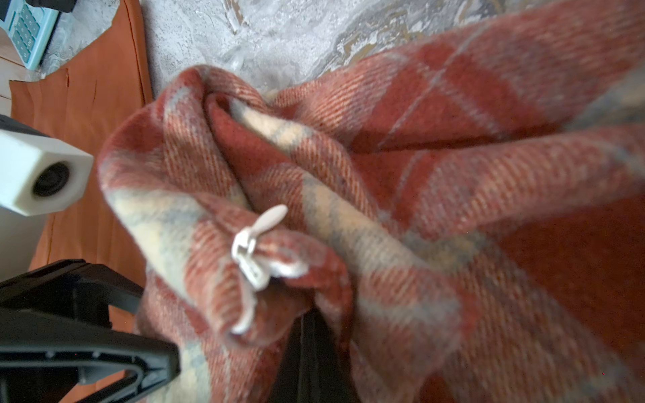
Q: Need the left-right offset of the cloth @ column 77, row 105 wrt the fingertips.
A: 27.6 cm to the left.
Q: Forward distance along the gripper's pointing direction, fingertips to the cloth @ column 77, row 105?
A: 21.5 cm.
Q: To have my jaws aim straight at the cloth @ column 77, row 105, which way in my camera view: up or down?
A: Up.
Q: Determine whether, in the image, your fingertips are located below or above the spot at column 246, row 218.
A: Below.
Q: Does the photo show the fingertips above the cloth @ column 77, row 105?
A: No.
